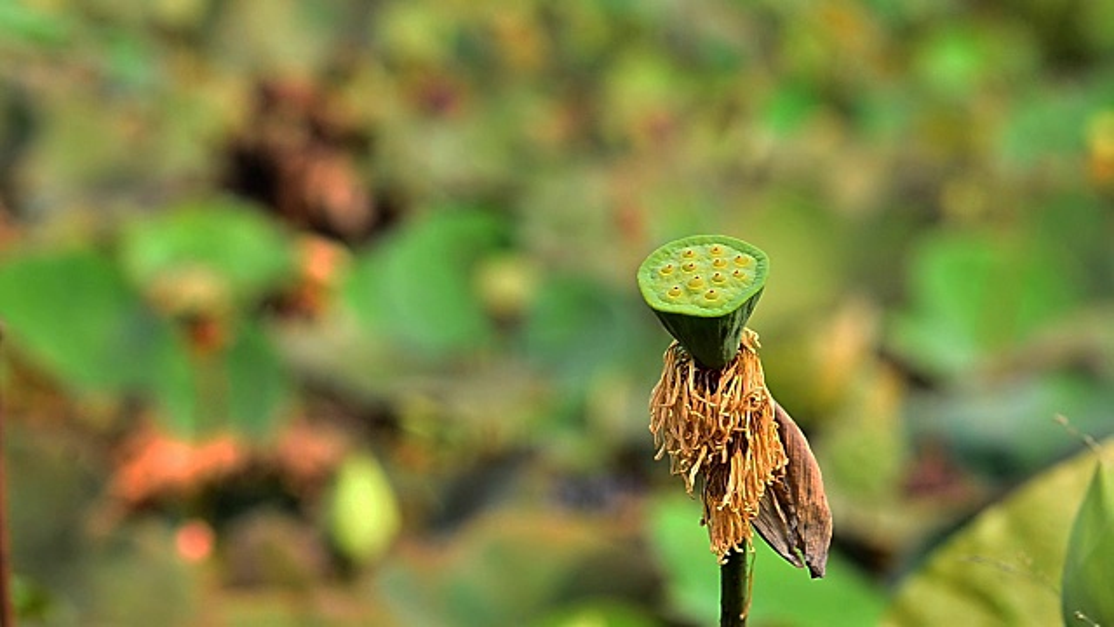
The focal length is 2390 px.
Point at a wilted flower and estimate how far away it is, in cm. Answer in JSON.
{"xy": [730, 406], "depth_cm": 76.0}
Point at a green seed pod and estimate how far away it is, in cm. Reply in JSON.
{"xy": [705, 293], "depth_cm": 73.5}
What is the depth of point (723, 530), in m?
0.77
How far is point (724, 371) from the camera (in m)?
0.76
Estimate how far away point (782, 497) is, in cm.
80.1
